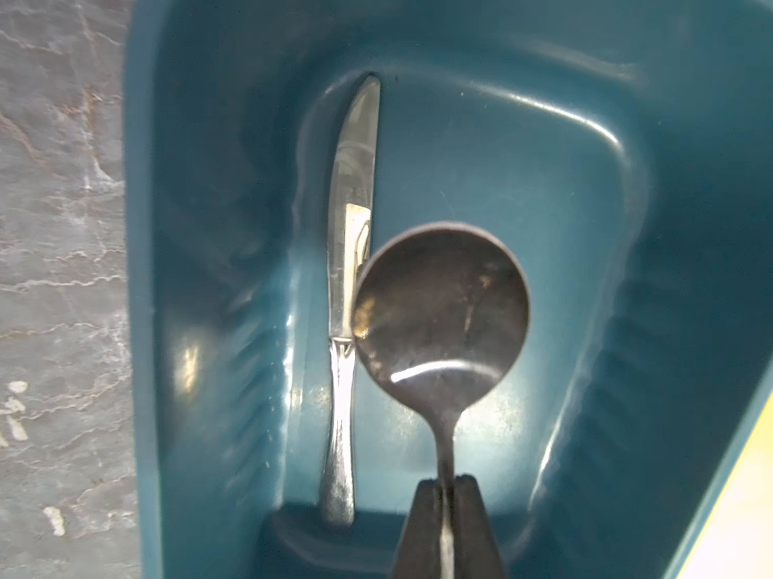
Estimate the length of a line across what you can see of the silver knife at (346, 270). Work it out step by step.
Actual size ≈ 18.4 cm
Edges: (331, 524), (358, 91)
Size in pixels = √((358 − 331)² + (524 − 91)²) = 434 px
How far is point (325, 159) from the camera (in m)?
0.129
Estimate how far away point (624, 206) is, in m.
0.146
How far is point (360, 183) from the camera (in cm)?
13.2
